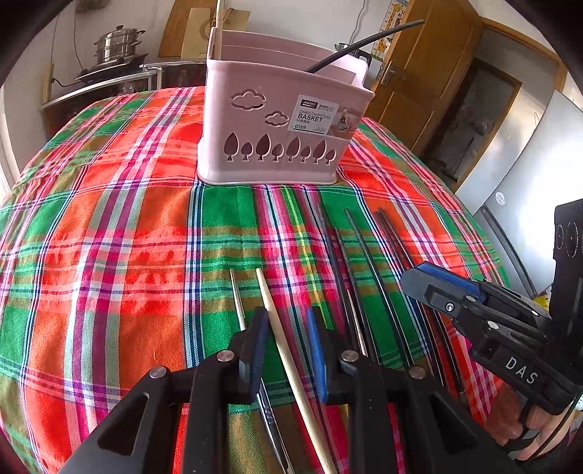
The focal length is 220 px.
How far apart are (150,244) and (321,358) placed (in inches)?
5.02

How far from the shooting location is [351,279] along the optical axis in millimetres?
157

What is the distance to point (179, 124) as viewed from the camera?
0.777 feet

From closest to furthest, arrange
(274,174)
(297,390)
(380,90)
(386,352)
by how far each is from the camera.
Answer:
(297,390) < (386,352) < (274,174) < (380,90)

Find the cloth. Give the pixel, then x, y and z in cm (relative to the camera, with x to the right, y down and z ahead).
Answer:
(109, 225), at (-13.4, -2.2, 12.7)

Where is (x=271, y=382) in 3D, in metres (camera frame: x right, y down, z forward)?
(-0.009, 0.067, 0.105)

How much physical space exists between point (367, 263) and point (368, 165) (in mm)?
183

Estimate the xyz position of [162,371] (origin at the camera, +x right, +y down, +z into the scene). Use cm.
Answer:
(-4.6, 4.3, 6.5)

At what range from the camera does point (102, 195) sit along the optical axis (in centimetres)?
13.9

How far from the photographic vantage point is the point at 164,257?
0.13 metres

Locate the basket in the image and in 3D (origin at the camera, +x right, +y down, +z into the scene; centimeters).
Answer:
(277, 120), at (-0.9, -10.8, 15.6)

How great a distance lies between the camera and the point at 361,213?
8.30 inches

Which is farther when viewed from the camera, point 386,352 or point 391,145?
point 391,145

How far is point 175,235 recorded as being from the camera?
0.14 meters

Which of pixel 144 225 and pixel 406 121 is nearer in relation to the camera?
pixel 144 225

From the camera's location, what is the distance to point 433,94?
1.02 metres

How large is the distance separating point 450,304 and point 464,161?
13.596ft

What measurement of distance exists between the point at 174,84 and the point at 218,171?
1.31 m

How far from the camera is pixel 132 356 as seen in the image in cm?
9.0
